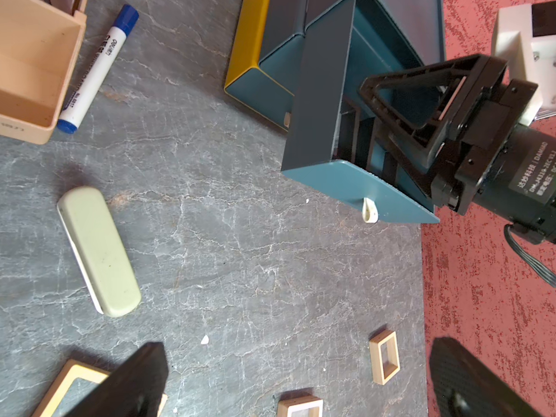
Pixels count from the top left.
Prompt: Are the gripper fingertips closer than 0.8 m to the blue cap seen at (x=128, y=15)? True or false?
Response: true

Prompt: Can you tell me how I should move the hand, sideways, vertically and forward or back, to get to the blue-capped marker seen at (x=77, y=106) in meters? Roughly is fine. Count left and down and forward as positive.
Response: [0.20, -0.03, 0.20]

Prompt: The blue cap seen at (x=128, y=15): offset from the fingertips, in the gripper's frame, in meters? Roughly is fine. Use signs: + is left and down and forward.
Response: [0.18, -0.10, 0.29]

